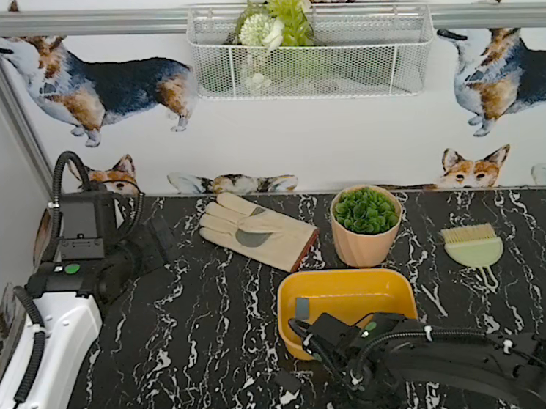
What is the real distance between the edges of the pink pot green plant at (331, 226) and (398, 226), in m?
0.13
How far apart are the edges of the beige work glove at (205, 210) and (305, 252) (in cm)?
24.2
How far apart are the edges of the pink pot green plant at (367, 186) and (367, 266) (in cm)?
15.6
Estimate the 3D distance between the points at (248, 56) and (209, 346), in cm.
50.7
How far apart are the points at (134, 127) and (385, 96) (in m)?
0.53
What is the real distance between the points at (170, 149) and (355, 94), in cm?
45.0
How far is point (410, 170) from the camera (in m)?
1.25
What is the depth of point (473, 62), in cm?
104.4
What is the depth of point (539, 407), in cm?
48.3
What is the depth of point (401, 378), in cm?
64.1
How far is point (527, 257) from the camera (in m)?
1.13
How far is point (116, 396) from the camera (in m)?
0.94
